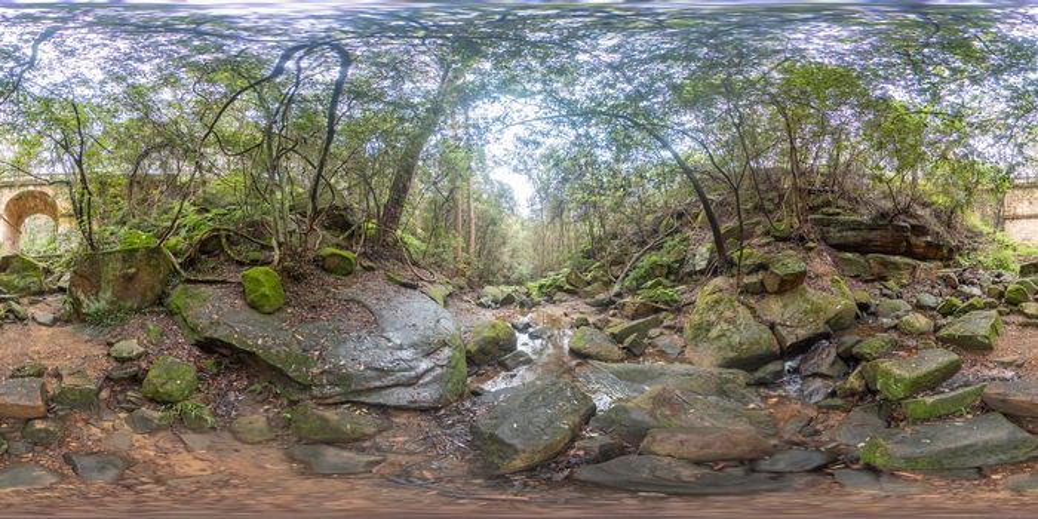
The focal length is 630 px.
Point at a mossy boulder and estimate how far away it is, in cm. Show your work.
Pixel: (530, 426)
Opposite edges: (479, 455), (586, 395)
Size in pixels = √((586 − 479)² + (455 − 395)²) = 123 px
Real size ≈ 96.0 cm
Distance from the camera = focal length × real size / size in pixels = 630 × 96.0 / 123 = 491.7 cm
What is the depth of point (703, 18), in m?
5.639
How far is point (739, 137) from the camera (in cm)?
568.9
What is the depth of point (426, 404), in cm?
517.3
